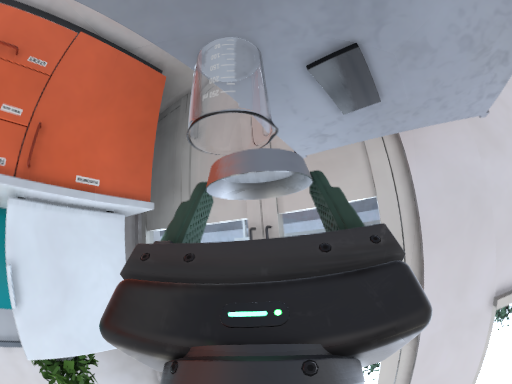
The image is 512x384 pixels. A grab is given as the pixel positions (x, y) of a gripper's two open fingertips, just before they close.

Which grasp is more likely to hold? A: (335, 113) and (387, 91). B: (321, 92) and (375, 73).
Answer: B

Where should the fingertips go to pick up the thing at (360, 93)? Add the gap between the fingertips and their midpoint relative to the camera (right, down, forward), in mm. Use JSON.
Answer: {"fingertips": [[321, 95], [379, 72]], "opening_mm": 86, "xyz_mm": [119, -138, 216]}

